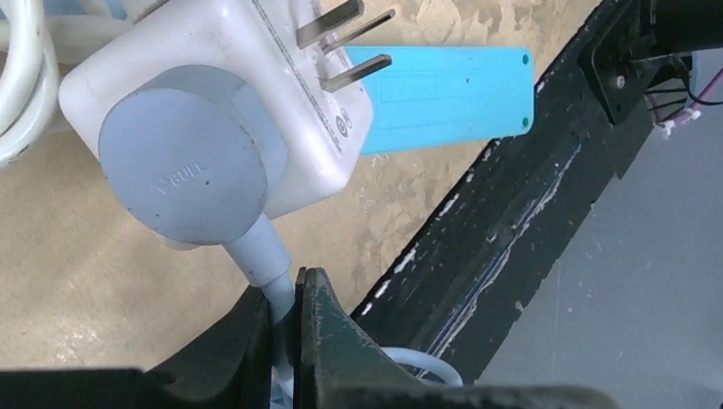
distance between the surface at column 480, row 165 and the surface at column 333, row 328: 10 inches
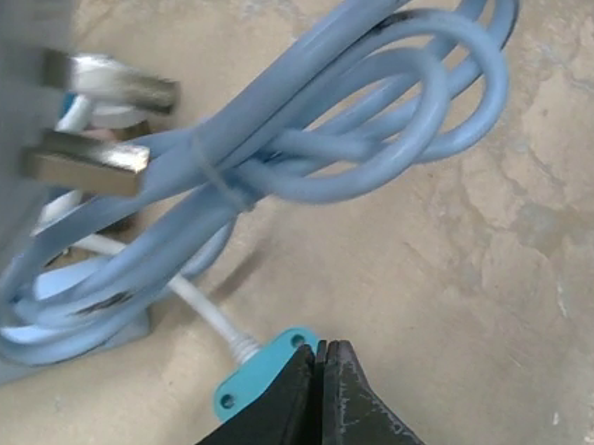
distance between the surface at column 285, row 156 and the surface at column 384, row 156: 1 inch
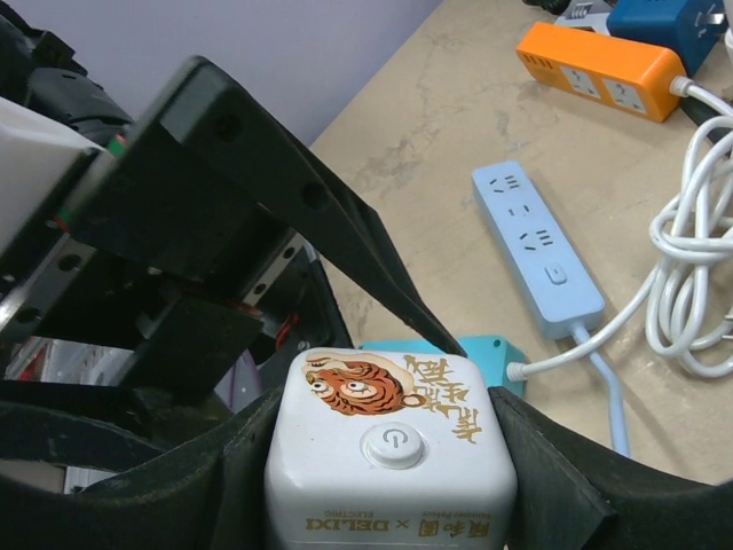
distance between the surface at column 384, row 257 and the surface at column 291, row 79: 23 inches
